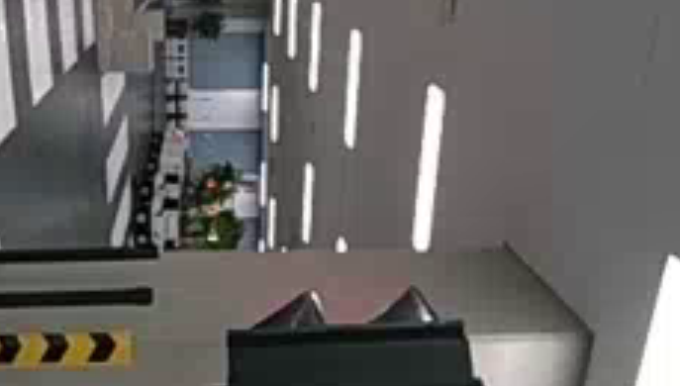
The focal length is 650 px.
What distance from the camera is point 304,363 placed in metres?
1.928

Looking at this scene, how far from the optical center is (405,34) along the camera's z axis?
512.5cm

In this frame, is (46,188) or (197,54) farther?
(197,54)

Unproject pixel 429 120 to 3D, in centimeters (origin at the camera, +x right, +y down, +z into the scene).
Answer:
(59.3, -51.1, 456.8)

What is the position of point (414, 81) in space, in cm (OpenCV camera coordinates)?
(54.1, -84.8, 495.5)

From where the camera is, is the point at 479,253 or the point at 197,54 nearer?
the point at 479,253

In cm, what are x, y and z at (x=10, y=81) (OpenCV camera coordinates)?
(-183.7, -61.6, 332.2)

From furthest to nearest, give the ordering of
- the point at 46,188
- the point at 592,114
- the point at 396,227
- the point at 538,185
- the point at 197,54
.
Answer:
the point at 197,54 > the point at 396,227 > the point at 46,188 > the point at 538,185 > the point at 592,114

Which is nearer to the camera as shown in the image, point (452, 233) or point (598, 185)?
point (598, 185)

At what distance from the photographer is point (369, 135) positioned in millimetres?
6264

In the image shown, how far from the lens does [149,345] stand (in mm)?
2584

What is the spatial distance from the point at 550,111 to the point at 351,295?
1245mm

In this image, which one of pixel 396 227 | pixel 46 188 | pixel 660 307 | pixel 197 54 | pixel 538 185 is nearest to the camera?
pixel 660 307

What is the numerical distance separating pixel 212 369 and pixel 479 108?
2.159m

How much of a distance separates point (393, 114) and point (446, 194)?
4.273 ft

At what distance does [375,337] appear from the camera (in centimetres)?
197.7

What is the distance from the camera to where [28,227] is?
12.341 ft

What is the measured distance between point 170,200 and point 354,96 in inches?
176.98

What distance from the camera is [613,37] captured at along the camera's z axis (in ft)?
8.724

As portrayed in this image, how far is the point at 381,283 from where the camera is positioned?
3172mm

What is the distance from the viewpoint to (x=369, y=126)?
6257 millimetres

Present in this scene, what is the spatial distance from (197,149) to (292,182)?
4.198m

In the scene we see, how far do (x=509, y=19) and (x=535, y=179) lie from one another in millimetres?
862
